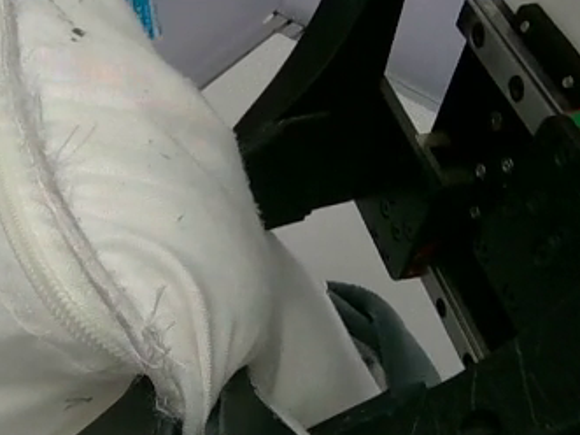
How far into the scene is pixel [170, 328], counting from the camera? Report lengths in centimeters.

10.9 cm

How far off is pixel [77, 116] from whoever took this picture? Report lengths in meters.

0.122 m

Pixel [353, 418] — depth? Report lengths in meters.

0.164 m

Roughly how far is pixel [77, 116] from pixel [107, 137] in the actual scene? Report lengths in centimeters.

0.7 cm

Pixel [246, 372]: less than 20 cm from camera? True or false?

True

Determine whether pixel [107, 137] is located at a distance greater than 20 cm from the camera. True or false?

False

